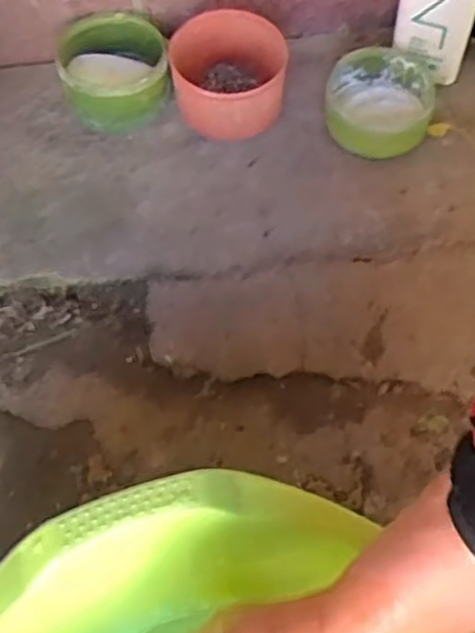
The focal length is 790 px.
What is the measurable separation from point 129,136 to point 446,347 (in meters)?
0.354

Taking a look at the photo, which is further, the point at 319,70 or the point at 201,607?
the point at 319,70

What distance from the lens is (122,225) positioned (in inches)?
28.03

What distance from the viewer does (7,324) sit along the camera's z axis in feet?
2.282

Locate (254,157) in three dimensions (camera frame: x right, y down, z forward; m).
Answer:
(0.016, -0.150, 0.737)

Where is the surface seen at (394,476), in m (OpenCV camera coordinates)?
(0.122, 0.123, 0.620)

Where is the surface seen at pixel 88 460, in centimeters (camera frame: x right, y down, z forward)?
(-11.5, 11.0, 64.2)

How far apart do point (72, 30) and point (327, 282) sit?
357mm

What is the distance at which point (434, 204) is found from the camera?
0.709 metres

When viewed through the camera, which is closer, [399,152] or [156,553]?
[156,553]

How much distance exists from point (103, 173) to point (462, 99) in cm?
35.8

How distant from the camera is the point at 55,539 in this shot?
0.463 meters

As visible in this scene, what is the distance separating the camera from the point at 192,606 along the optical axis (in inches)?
21.58

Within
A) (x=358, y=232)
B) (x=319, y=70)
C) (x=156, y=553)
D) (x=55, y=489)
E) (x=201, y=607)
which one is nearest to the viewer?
(x=156, y=553)

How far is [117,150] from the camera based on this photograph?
0.747 metres

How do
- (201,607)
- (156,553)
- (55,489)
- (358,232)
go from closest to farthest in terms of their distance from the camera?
(156,553)
(201,607)
(55,489)
(358,232)

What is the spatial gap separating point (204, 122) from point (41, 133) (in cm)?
16.2

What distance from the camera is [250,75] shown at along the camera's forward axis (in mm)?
749

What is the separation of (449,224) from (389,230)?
56mm

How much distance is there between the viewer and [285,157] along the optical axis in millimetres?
737

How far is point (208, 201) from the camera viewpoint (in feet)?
2.363

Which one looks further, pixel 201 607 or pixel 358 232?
pixel 358 232

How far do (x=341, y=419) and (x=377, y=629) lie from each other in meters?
0.287
